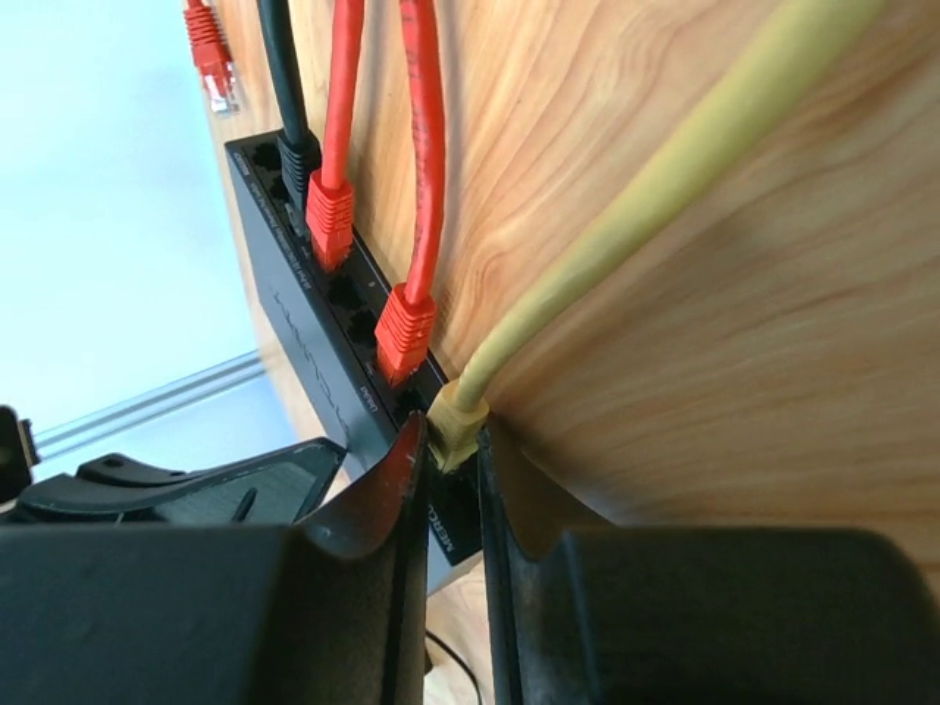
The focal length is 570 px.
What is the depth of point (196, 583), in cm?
3.2
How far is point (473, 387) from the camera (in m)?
0.122
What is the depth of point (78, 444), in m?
0.710
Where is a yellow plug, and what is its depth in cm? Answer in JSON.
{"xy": [456, 426], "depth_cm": 13.2}
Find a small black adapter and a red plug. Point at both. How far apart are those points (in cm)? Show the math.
Small black adapter: pixel (320, 315), depth: about 17.0 cm
Red plug: pixel (210, 52), depth: about 24.0 cm
Gap in the image plane: about 13.4 cm
Depth gap = 24.0 - 17.0 = 7.0 cm
Total distance = sqrt(gap in the image plane^2 + depth gap^2) = sqrt(13.4^2 + 7.0^2) = 15.1 cm
